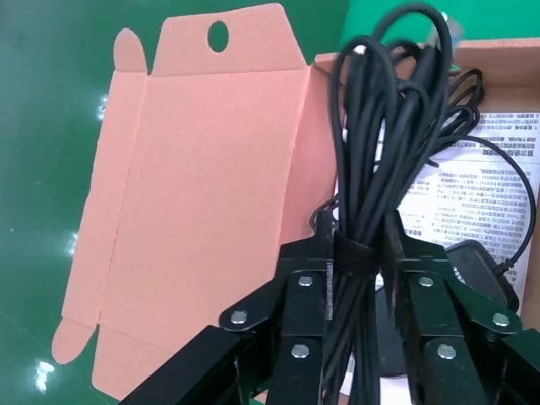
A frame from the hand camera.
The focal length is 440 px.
Give the depth of the point at (524, 116) relative to the camera. Use a full sentence. -> The point at (524, 116) is at a depth of 24.3 centimeters.
How far away from the viewer does the point at (397, 381) sit? Use a full sentence. -> Measured from the camera, the point at (397, 381) is 27.3 centimeters away.
Determine whether the point at (518, 129) or the point at (184, 193) is closer to the camera. Use a full sentence. -> Of the two, the point at (518, 129) and the point at (184, 193), the one nearest the camera is the point at (518, 129).
What's the additional depth of the point at (465, 205) compared with the point at (508, 372)? Use a full sentence. -> The extra depth of the point at (465, 205) over the point at (508, 372) is 16.8 centimeters.
Please determine how far apart the point at (184, 193) and the point at (518, 129) are. Use a full sentence. -> The distance from the point at (184, 193) to the point at (518, 129) is 26.2 centimeters.
